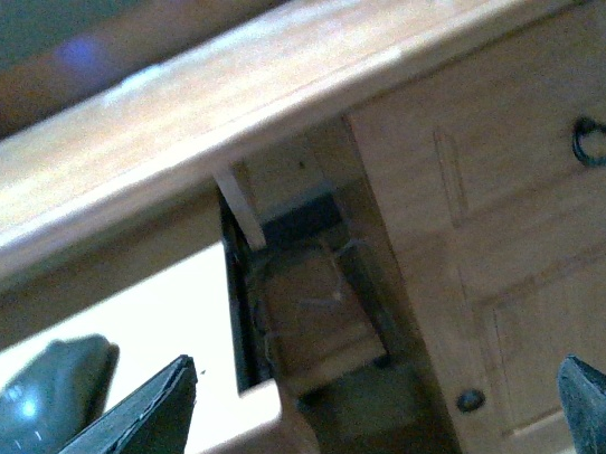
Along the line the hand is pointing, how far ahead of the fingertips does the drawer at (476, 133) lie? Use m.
0.300 m

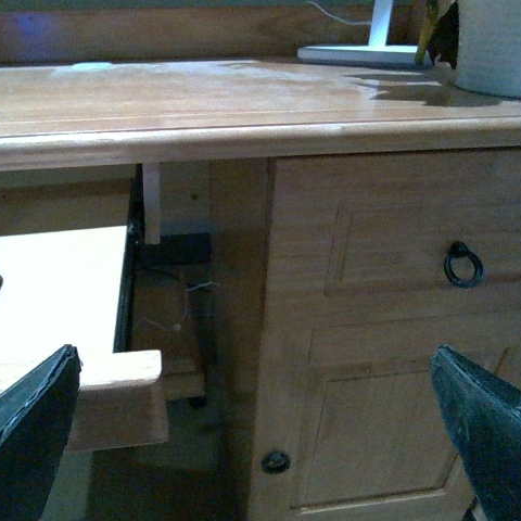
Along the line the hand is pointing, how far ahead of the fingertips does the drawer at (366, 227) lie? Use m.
0.298 m

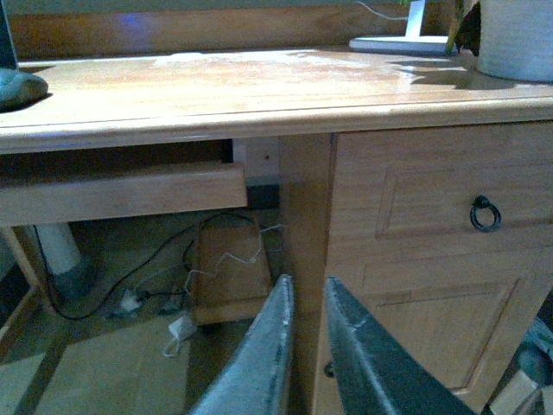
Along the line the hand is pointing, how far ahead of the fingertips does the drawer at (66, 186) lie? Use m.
0.239 m

